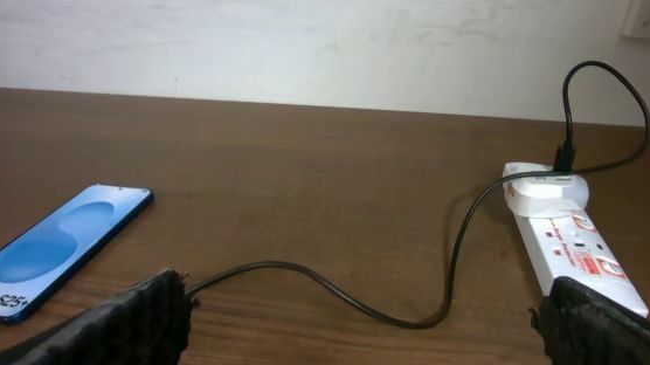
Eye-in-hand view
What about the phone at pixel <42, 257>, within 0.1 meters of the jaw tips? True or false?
False.
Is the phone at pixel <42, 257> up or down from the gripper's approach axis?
Down.
